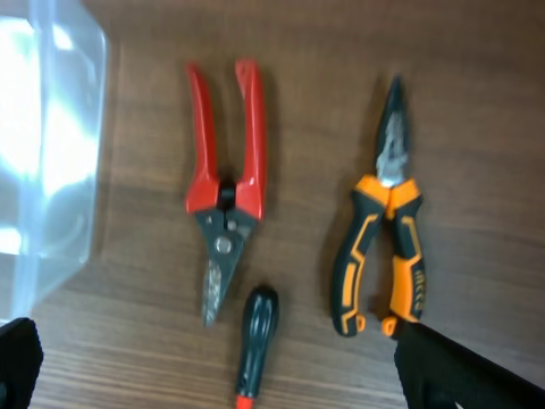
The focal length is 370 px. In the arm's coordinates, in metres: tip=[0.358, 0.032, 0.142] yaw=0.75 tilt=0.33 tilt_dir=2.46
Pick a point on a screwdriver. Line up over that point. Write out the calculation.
Screwdriver: at (261, 305)
Where the gripper would land: (230, 235)
Error right in the picture ≈ 0.020 m
Error up in the picture ≈ -0.043 m
Picture right, in the arm's axes = (cos(yaw), sin(yaw)) = (cos(0.75), sin(0.75)) = (0.732, 0.682)
Picture up, in the arm's axes = (-sin(yaw), cos(yaw)) = (-0.682, 0.732)
Move = error right × picture right + error up × picture up = 0.020 × (0.732, 0.682) + (-0.043) × (-0.682, 0.732) = (0.044, -0.018) m
Target = tip + move = (0.358, 0.032) + (0.044, -0.018) = (0.402, 0.014) m
Length of the move = √(0.044² + (-0.018)²) = 0.048 m
Already lined up (within 0.02 m)? 0.048 ≥ 0.02, so no
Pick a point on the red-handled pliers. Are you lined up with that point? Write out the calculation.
Red-handled pliers: at (226, 202)
Where the gripper would land: (230, 235)
Error right in the picture ≈ -0.003 m
Error up in the picture ≈ 0.020 m
Picture right, in the arm's axes = (cos(yaw), sin(yaw)) = (cos(0.75), sin(0.75)) = (0.732, 0.682)
Picture up, in the arm's axes = (-sin(yaw), cos(yaw)) = (-0.682, 0.732)
Move = error right × picture right + error up × picture up = -0.003 × (0.732, 0.682) + 0.020 × (-0.682, 0.732) = (-0.016, 0.013) m
Target = tip + move = (0.358, 0.032) + (-0.016, 0.013) = (0.342, 0.045) m
Length of the move = √((-0.016)² + 0.013²) = 0.021 m
Lined up (within 0.02 m)? 0.021 ≥ 0.02, so no
